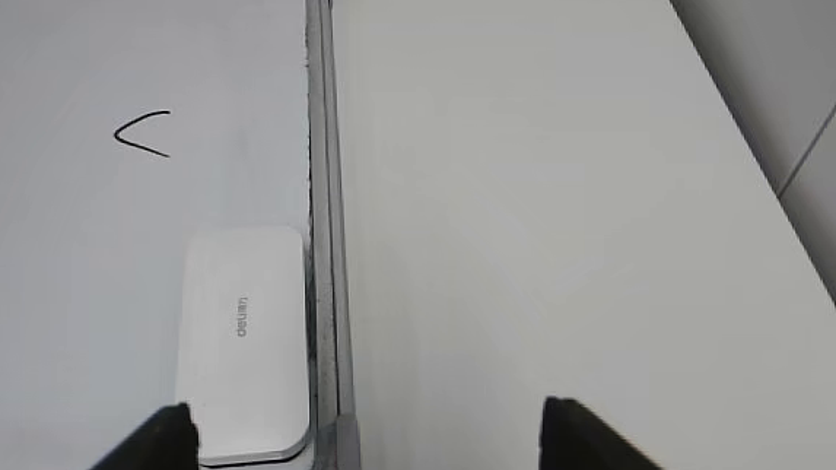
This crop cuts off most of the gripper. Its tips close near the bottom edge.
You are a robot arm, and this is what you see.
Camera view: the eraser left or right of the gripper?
Left
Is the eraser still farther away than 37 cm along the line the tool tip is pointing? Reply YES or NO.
NO
